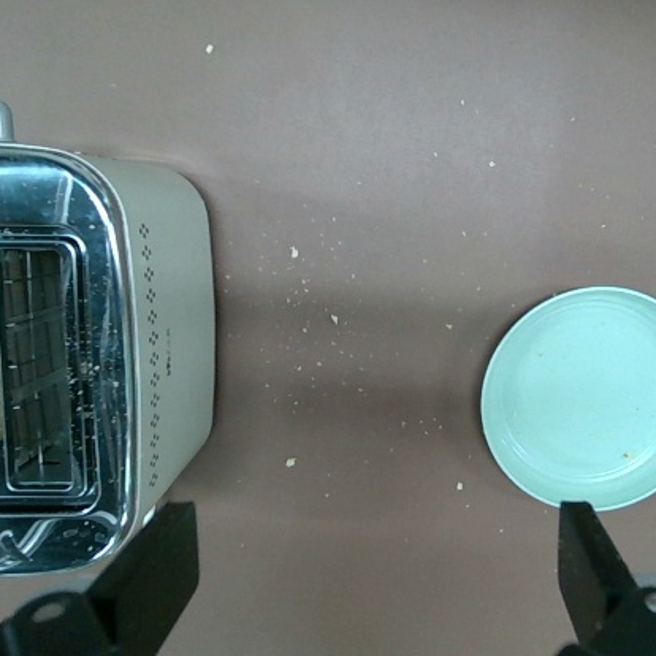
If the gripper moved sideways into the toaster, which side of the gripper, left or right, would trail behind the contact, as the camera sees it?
right
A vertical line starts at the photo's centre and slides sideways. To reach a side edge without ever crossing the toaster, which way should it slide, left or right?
right
